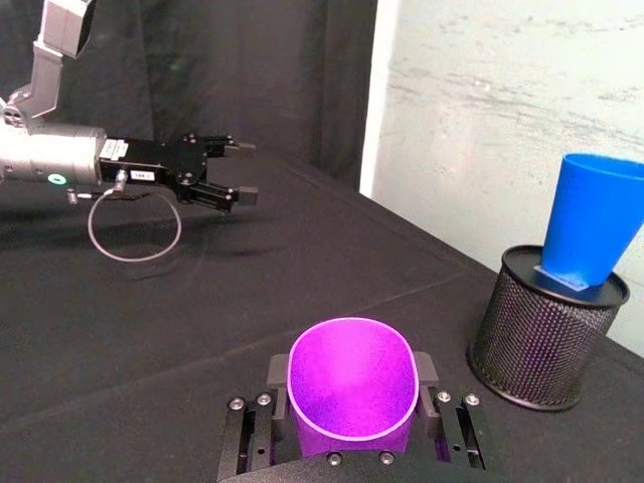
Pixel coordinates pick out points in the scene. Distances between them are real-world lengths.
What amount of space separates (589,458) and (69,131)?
19.11 inches

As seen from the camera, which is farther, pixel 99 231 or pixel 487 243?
pixel 487 243

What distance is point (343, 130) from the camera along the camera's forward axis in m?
1.01

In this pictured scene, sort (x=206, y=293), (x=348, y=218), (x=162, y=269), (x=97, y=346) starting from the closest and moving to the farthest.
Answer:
(x=97, y=346) < (x=206, y=293) < (x=162, y=269) < (x=348, y=218)

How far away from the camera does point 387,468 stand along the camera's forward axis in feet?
0.33

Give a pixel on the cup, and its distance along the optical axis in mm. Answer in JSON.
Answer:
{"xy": [353, 376], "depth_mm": 172}

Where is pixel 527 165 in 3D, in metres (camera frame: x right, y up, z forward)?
(0.370, 0.137, 0.707)

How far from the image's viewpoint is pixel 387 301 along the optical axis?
411 millimetres

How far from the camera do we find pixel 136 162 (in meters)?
0.38

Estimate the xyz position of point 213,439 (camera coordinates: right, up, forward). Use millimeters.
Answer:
(-69, -127, 254)

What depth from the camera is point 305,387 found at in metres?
0.17

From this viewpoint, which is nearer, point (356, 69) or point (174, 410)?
point (174, 410)

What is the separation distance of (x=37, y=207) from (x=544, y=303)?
0.61m

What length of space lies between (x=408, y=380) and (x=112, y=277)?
0.35 m

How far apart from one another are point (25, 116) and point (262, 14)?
23.03 inches

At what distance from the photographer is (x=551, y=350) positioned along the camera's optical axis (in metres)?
0.27

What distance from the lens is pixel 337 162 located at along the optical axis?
1044mm

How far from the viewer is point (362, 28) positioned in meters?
0.92
